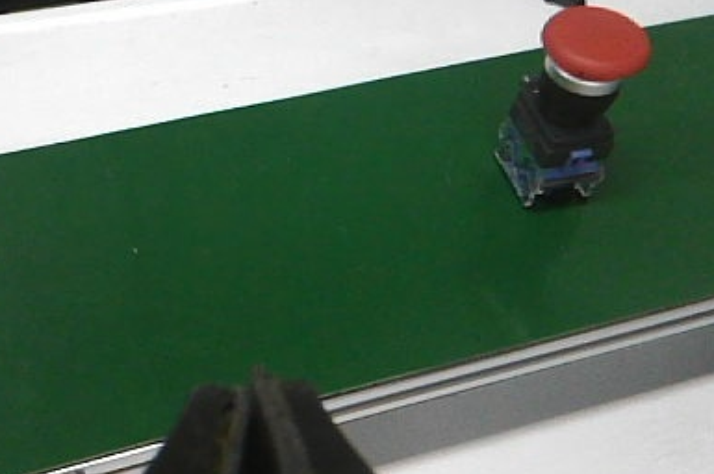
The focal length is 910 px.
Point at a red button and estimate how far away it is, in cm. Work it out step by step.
Location: (596, 43)
Edges: (544, 43), (650, 43)
Apparent span = 650 - 544 = 106 px
Physical span ≈ 3.4 cm
Distance from the camera = focal length * physical span / apparent span = 910 * 3.4 / 106 = 29.2 cm
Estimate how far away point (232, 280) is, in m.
0.347
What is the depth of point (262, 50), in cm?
53.6
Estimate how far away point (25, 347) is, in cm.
32.7
